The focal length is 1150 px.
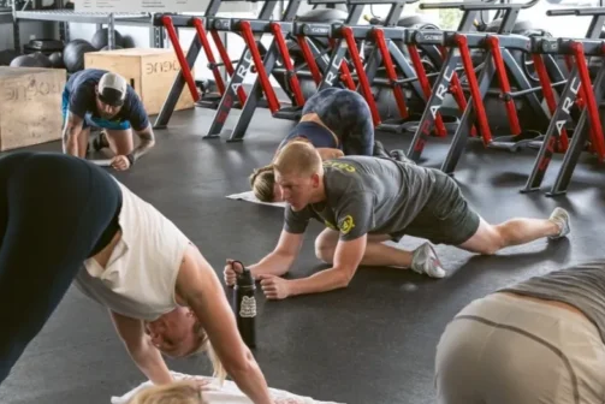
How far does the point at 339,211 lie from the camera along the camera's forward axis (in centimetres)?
425

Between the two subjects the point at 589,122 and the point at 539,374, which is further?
the point at 589,122

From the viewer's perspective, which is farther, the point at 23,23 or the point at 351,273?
the point at 23,23

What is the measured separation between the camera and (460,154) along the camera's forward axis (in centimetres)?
707

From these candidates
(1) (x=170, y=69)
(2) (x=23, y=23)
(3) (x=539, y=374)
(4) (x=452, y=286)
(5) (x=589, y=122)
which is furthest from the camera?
(2) (x=23, y=23)

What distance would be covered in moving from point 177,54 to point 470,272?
4781 mm

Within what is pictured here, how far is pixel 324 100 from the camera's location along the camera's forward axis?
5.60m

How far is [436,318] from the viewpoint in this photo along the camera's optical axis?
4.32m

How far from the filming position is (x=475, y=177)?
7052 mm

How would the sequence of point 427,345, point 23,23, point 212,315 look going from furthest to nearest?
point 23,23, point 427,345, point 212,315

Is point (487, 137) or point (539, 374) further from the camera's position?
point (487, 137)

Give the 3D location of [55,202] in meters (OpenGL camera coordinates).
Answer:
(-0.51, 0.00, -2.36)

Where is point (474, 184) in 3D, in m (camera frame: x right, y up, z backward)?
(1.03, 0.10, -6.84)

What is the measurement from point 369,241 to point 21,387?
1911 mm

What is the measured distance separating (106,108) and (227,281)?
2387mm

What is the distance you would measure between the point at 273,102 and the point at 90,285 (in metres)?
6.18

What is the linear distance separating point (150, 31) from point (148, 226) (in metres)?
9.14

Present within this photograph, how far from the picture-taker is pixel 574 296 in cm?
212

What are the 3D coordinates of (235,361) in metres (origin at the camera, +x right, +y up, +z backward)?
(-0.17, -0.39, -2.82)

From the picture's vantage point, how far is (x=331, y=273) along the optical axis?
4527 mm

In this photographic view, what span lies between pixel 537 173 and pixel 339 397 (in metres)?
3.50

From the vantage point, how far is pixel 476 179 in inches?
275

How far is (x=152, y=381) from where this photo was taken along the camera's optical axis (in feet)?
10.1
